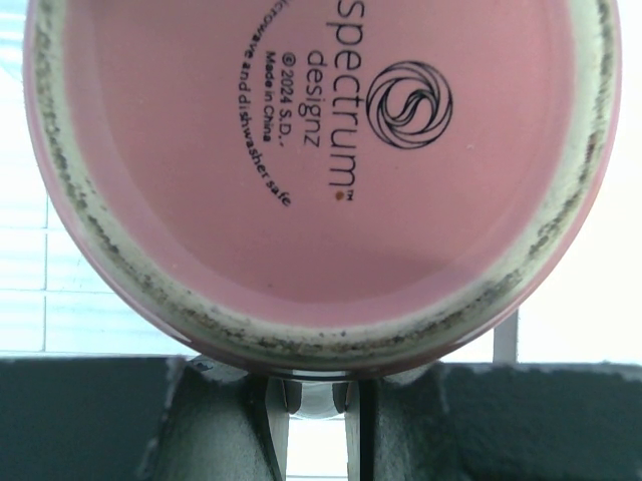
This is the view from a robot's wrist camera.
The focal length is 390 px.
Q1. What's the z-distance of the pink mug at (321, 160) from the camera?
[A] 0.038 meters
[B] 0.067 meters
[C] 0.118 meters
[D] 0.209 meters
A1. [B]

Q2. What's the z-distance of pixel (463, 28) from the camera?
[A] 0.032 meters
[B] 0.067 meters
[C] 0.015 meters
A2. [B]

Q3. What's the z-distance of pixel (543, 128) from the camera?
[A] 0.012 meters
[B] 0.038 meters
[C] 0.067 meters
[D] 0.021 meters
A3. [C]

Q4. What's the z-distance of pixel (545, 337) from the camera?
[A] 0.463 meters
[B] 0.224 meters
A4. [B]

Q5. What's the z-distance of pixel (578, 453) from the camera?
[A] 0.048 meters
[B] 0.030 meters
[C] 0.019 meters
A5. [B]

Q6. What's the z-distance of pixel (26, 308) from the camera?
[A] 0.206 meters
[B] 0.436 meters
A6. [A]

